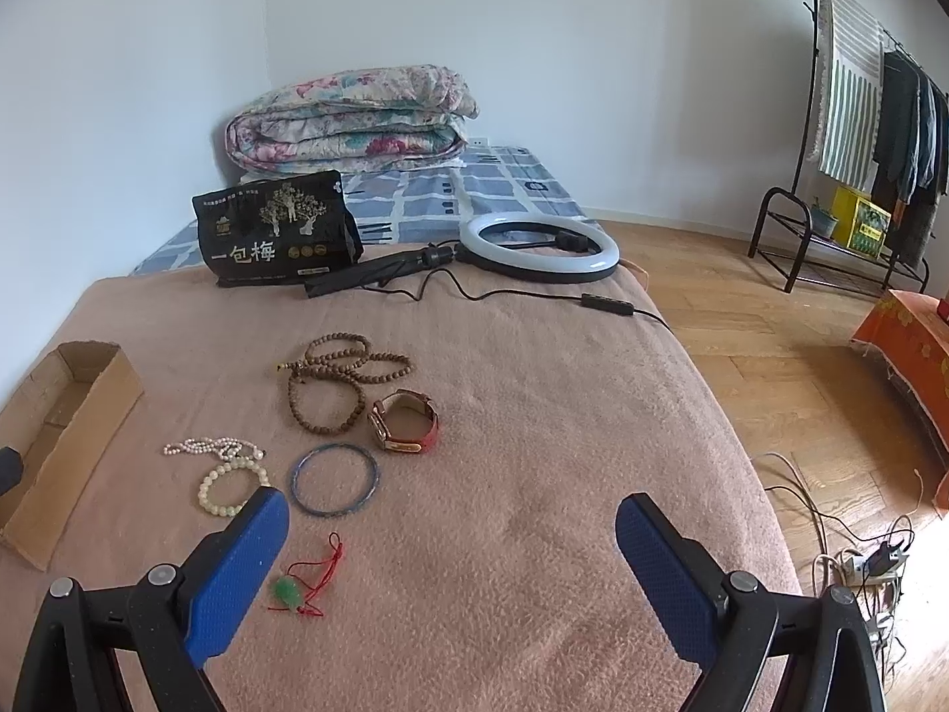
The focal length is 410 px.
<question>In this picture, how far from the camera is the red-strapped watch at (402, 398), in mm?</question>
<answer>359 mm</answer>
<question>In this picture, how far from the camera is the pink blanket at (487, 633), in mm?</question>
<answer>217 mm</answer>
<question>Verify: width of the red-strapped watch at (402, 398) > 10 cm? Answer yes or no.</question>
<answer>no</answer>
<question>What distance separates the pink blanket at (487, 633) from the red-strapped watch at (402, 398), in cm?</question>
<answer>20.9 cm</answer>
